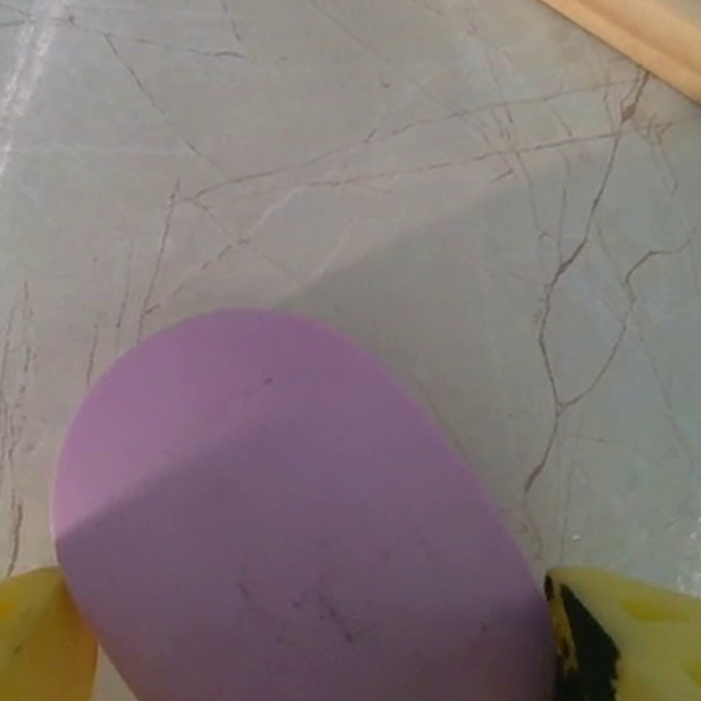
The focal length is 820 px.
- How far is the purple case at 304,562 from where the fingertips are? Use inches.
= 1.1
